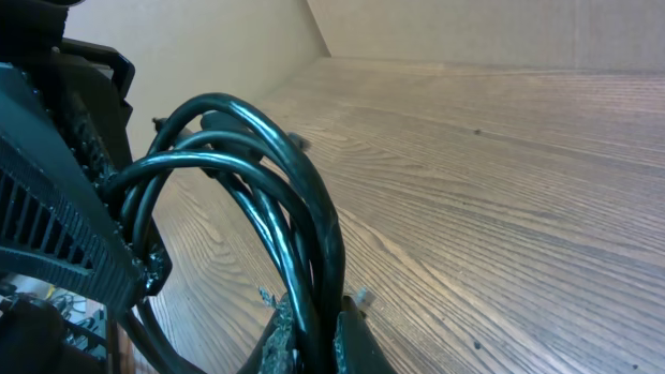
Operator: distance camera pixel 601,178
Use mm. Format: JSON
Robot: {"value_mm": 360}
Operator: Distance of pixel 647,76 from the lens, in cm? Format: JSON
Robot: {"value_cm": 43.5}
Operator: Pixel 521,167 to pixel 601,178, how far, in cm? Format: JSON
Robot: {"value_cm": 7.8}
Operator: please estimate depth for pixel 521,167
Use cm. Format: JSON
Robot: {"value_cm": 41.6}
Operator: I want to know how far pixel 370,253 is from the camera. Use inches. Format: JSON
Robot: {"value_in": 16.6}
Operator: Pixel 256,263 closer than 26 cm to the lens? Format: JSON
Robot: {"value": false}
